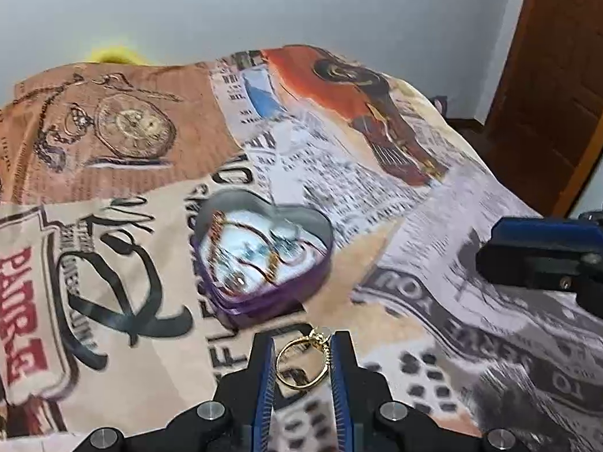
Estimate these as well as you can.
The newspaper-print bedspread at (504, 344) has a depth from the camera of 195 mm.
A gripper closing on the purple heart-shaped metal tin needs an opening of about 96 mm.
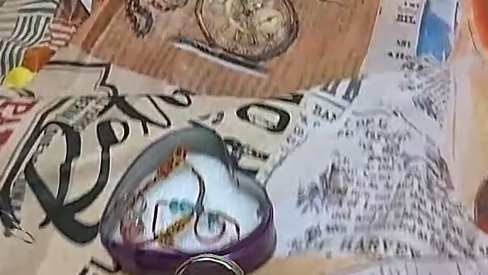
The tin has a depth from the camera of 254 mm.
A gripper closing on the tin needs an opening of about 98 mm.
